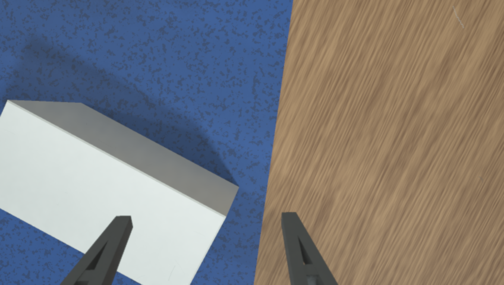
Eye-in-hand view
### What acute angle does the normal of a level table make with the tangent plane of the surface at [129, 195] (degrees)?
90

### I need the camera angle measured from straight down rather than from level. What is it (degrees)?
6

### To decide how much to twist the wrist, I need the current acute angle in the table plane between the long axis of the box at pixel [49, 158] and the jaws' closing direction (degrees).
29

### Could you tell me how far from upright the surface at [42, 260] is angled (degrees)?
90

